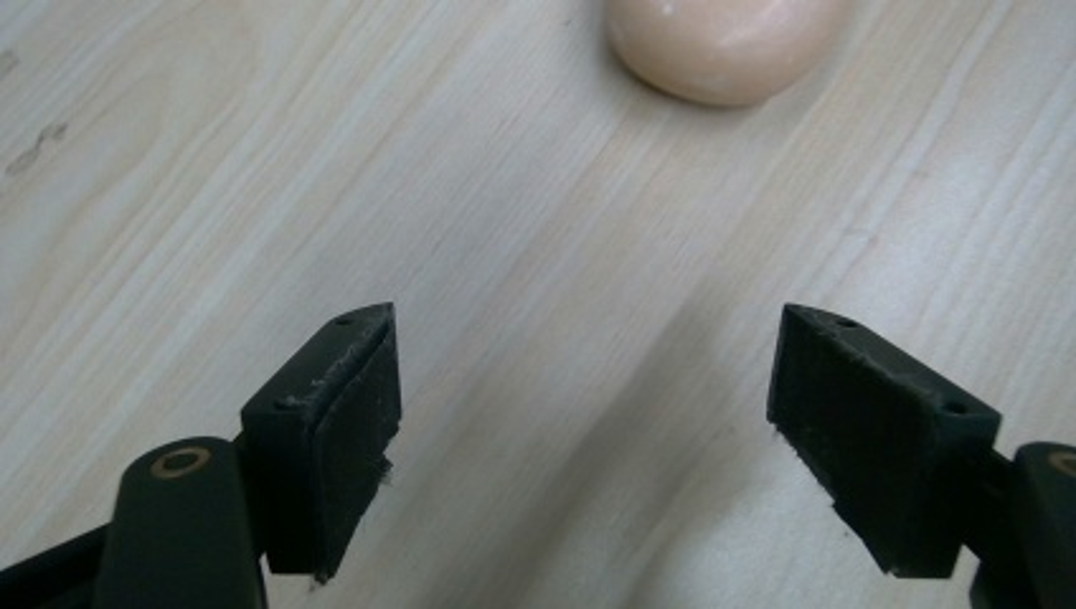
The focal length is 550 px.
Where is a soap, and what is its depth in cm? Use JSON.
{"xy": [721, 52], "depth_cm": 11.8}
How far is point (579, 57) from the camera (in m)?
0.142
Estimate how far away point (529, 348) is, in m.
0.129
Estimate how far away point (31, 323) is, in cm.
13.4
